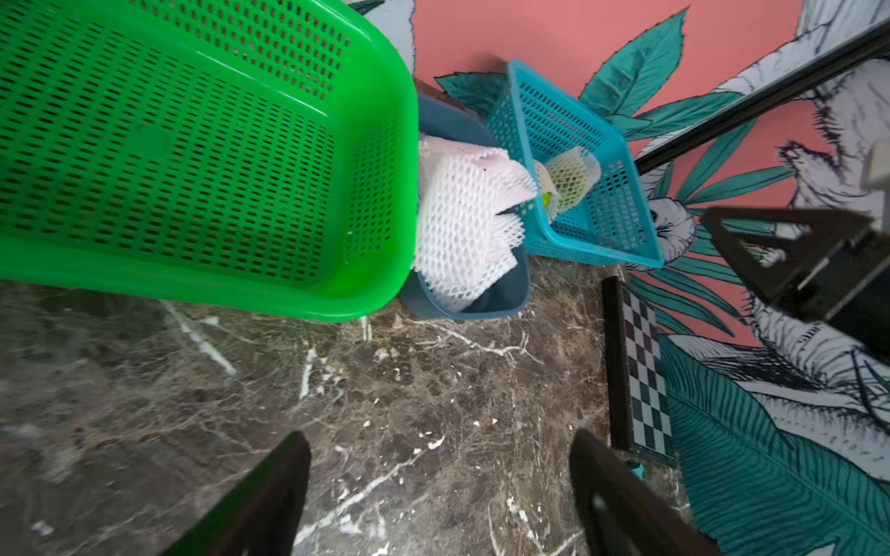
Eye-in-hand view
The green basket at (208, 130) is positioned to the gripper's left.
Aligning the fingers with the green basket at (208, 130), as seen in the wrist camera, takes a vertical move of 0.07m up.
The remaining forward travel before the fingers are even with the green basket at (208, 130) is 0.23m.
